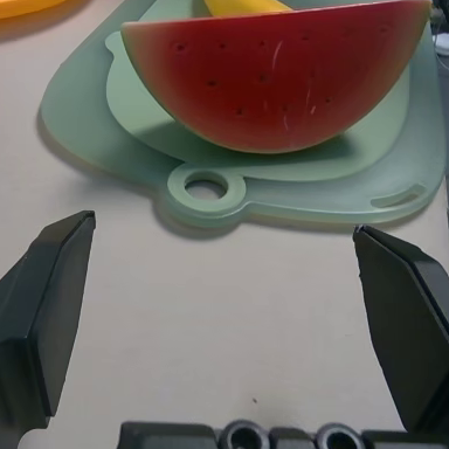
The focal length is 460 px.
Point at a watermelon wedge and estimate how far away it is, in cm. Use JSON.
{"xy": [273, 81], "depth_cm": 19.5}
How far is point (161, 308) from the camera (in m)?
0.17
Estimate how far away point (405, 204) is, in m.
0.20
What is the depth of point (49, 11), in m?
0.33
